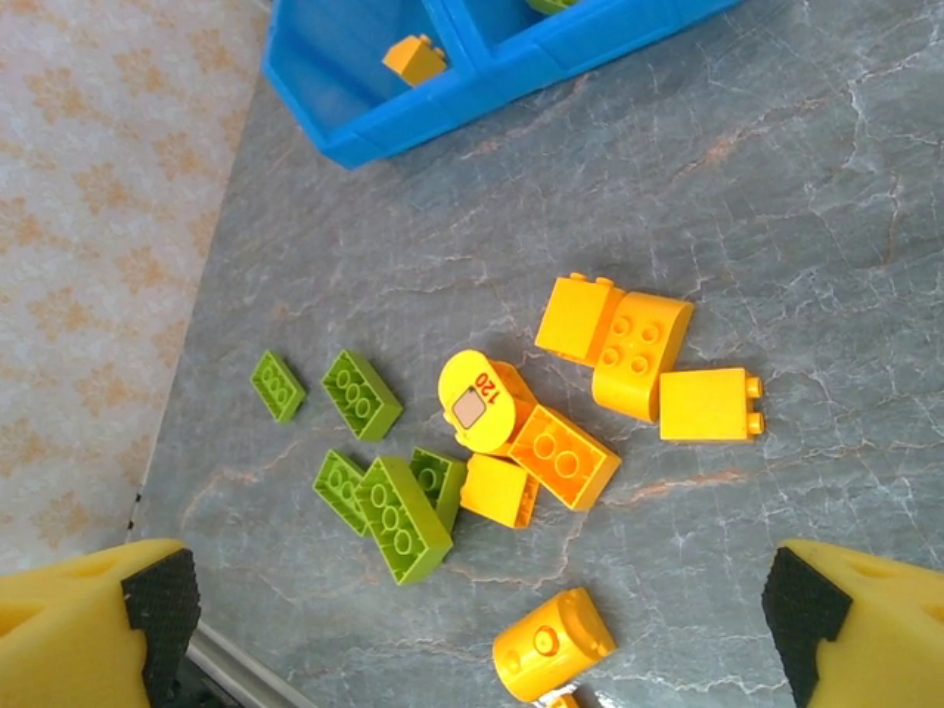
**Which is farther away in this picture, the green two-by-four brick at (276, 387) or the orange lego at (562, 637)? Use a full sentence.**
Seen from the camera, of the green two-by-four brick at (276, 387) and the orange lego at (562, 637) the further one is the green two-by-four brick.

**What is the longest dimension of the orange lego at (562, 637)? Use a full sentence.**
Along its longest axis, the orange lego at (562, 637) measures 55 millimeters.

**I'd like to know the distance between the orange lego at (562, 637) and the green two-by-four brick at (276, 387). Use a full sentence.**
The orange lego at (562, 637) and the green two-by-four brick at (276, 387) are 314 millimeters apart.

